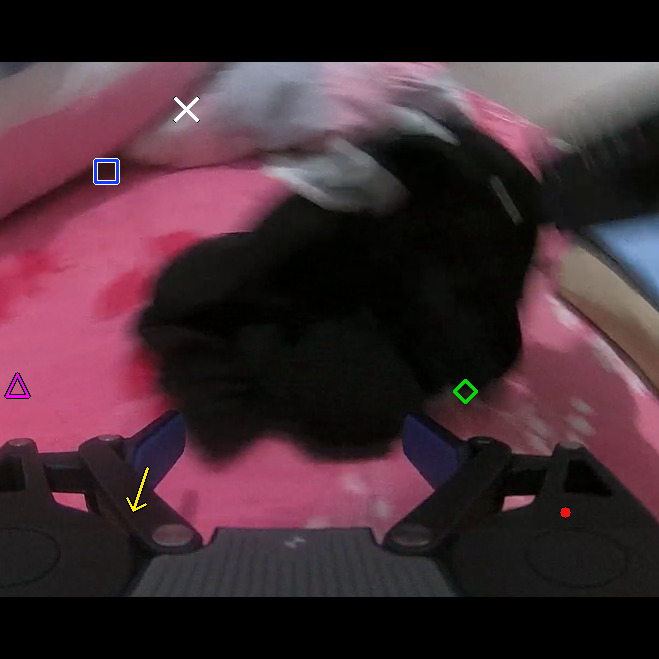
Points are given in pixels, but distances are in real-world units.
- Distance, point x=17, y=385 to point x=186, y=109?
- 314 millimetres
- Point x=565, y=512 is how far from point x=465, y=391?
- 184 millimetres
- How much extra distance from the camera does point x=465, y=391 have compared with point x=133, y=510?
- 179 millimetres
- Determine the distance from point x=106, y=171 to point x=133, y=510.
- 460 millimetres
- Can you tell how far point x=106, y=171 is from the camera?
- 399 millimetres
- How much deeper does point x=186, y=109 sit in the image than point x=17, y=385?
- 138 millimetres
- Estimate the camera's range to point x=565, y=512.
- 63 millimetres
